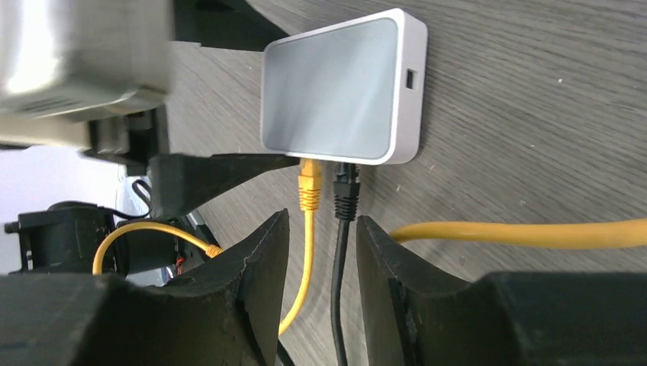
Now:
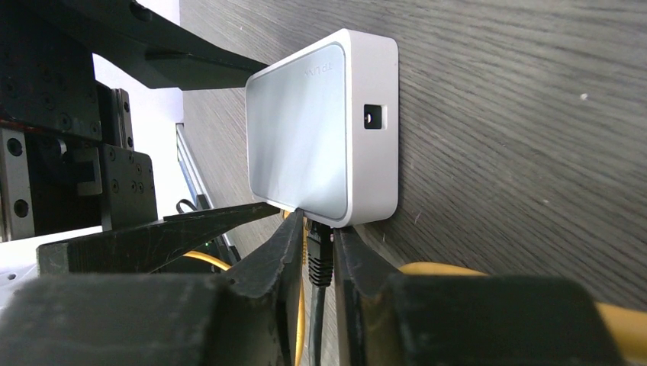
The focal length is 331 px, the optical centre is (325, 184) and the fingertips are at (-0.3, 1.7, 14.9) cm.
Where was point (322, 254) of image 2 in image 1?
[352, 193]
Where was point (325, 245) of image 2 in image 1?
[355, 185]
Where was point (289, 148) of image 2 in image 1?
[325, 104]
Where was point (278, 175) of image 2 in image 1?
[305, 130]
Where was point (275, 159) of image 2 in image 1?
[304, 116]
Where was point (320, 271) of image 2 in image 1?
[349, 208]
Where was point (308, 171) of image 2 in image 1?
[348, 121]
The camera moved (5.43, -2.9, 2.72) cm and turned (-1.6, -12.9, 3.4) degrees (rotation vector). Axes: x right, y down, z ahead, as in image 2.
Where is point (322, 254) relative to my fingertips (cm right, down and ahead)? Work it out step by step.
In image 1: (352, 193)
Lens distortion: small
Corrected for the turn = (352, 193) rotated by (1.6, 12.9, -3.4) degrees = (430, 180)
Shift in x = 430 - 322 = 108 px
Pixels from centre = 430 - 325 = 105 px
Depth = (focal length * move right - pixels from centre * move ahead) / shift = (331 * 5.43 - 105 * 2.72) / 108 = (1797.33 - 285.6) / 108 = 1511.73 / 108 = 14.0 cm
Right of the camera = (x - centre x) * depth / focal length = (322 - 325) * 14.0 / 331 = -0.1 cm
Down from the camera = (y - centre y) * depth / focal length = (254 - 184) * 14.0 / 331 = 3.0 cm
From the fingertips = (right, down, depth) - fingertips = (-0.1, 3.0, 14.0) - (-0.3, 1.7, 14.9) = (0.2, 1.3, -0.9) cm
Between the fingers? yes
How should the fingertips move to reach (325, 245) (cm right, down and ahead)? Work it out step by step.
In image 1: (355, 185)
Lens distortion: small
Corrected for the turn = (355, 185) rotated by (1.6, 12.9, -3.4) degrees = (433, 171)
Shift in x = 433 - 325 = 108 px
Pixels from centre = 433 - 325 = 108 px
Depth = (focal length * move right - pixels from centre * move ahead) / shift = (331 * 5.43 - 108 * 2.72) / 108 = (1797.33 - 293.76) / 108 = 1503.57 / 108 = 13.9 cm
Right of the camera = (x - centre x) * depth / focal length = (325 - 325) * 13.9 / 331 = 0.0 cm
Down from the camera = (y - centre y) * depth / focal length = (245 - 184) * 13.9 / 331 = 2.6 cm
From the fingertips = (right, down, depth) - fingertips = (0.0, 2.6, 13.9) - (-0.3, 1.7, 14.9) = (0.3, 0.9, -1.0) cm
Between the fingers? yes
